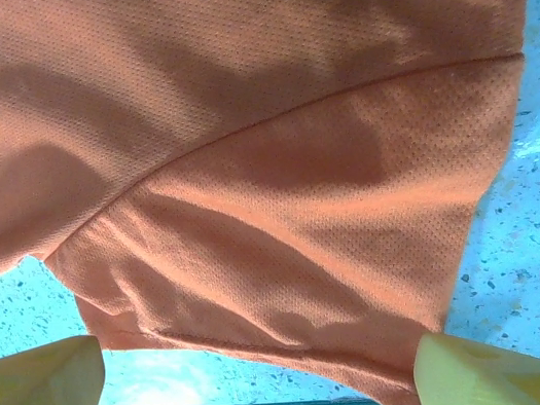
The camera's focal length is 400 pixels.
Say how far the spot at (442, 394) is from the spot at (292, 278). Give it in cm. Number only.
7.0

Depth reading at the spot at (292, 278)? Give it in cm. Number only.
14.6

is the spot at (21, 381) more distant from the lens than the spot at (494, 60)
Return a boolean.
False

How far away does the spot at (51, 74) sit from the point where this was shot? Give it in cm. Number only.
13.4

What's the camera depth reading for the spot at (516, 73)? Give it in cm. Number only.
9.5

